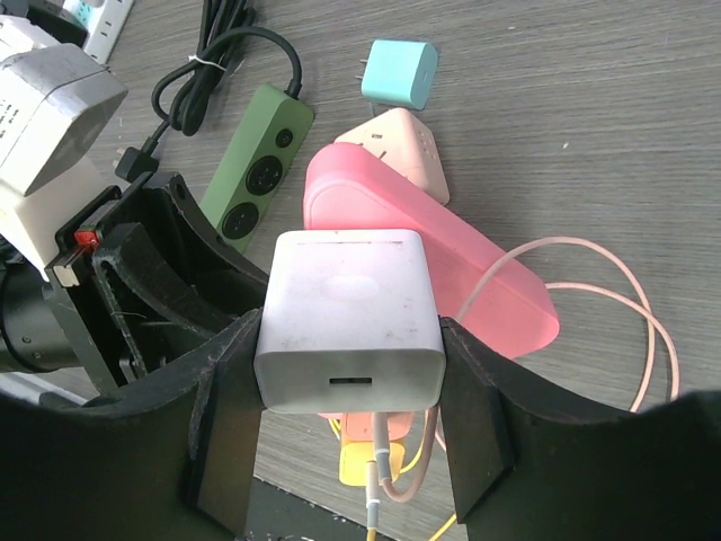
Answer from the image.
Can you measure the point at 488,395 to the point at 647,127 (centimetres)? ~25cm
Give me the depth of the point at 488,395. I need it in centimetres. 8cm or so.
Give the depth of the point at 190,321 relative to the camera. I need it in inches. Maybe 7in.
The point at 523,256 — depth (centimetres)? Around 29cm.
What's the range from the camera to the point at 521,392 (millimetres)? 80mm.
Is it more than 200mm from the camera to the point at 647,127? Yes.
